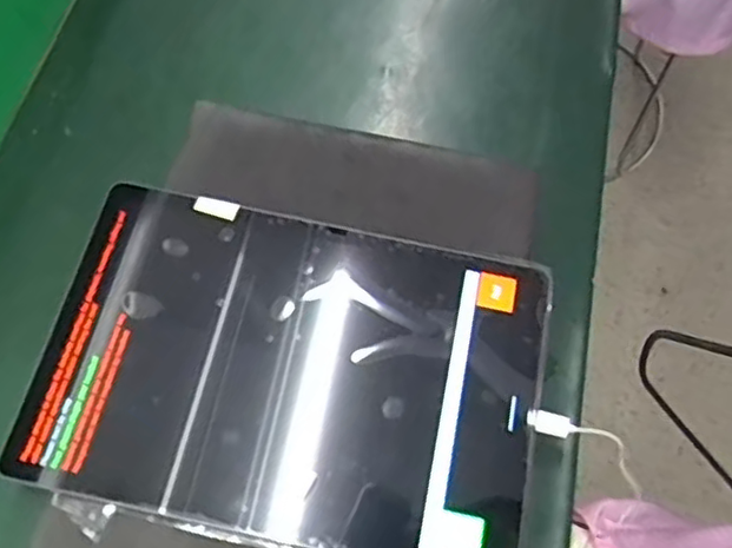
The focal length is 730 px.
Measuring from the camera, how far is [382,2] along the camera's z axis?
53.0 cm

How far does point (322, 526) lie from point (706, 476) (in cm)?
92.6

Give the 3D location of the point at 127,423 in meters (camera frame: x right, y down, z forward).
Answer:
(-0.118, 0.074, 0.371)

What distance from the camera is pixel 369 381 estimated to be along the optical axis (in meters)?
0.383

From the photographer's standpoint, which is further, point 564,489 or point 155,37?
point 155,37

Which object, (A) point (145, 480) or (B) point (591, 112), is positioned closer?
(A) point (145, 480)

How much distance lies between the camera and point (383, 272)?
1.335 feet

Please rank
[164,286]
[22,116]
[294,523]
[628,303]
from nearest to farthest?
1. [294,523]
2. [164,286]
3. [22,116]
4. [628,303]

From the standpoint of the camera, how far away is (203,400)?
0.373m

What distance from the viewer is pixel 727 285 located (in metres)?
1.239

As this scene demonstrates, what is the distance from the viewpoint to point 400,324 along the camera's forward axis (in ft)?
1.305

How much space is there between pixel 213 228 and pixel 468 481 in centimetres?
19.2

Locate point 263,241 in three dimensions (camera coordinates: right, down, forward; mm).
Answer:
(-57, -19, 410)

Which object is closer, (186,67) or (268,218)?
(268,218)

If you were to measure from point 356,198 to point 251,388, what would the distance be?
128 mm

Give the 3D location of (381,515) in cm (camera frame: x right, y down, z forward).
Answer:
(0.7, 11.6, 35.9)

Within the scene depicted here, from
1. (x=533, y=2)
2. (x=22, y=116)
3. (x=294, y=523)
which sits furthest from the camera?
(x=533, y=2)

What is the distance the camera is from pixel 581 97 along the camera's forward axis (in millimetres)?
515

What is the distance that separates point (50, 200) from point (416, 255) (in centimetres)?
23.6

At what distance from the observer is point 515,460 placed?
0.370 metres

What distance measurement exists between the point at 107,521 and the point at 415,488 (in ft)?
0.488

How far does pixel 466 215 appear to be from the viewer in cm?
42.7

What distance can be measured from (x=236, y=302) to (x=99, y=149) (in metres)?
0.161
